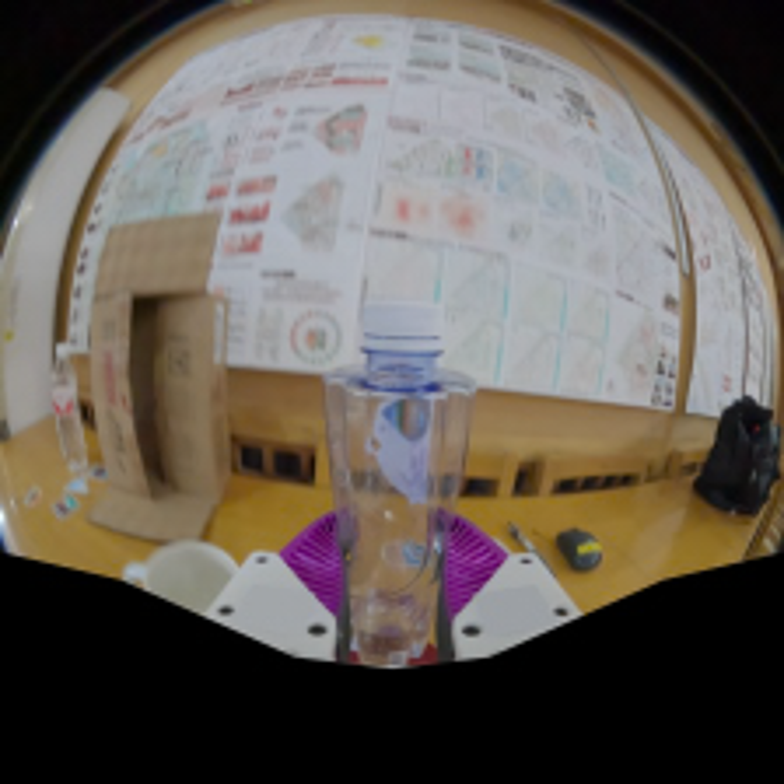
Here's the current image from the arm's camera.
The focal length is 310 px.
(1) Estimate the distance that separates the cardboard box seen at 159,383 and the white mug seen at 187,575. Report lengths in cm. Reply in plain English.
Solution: They're about 28.7 centimetres apart.
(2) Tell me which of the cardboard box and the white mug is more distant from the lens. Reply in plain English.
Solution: The cardboard box is deeper.
